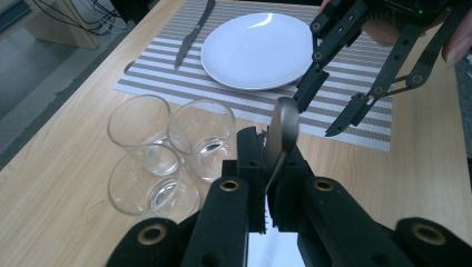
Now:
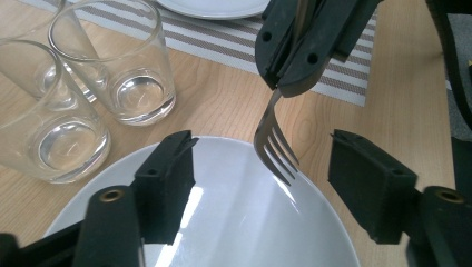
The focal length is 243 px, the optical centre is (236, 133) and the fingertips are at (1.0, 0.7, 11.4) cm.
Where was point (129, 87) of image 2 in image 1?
[204, 152]
